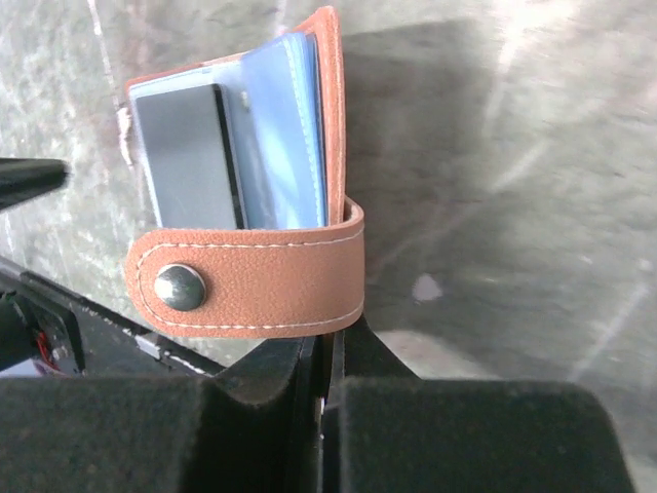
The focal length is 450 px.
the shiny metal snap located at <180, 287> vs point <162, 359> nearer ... shiny metal snap located at <180, 287>
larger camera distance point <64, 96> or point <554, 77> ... point <64, 96>
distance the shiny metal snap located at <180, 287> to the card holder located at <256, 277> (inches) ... 0.5
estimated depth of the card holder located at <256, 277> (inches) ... 3.4
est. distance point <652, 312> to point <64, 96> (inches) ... 11.7
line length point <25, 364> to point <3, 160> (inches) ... 12.2
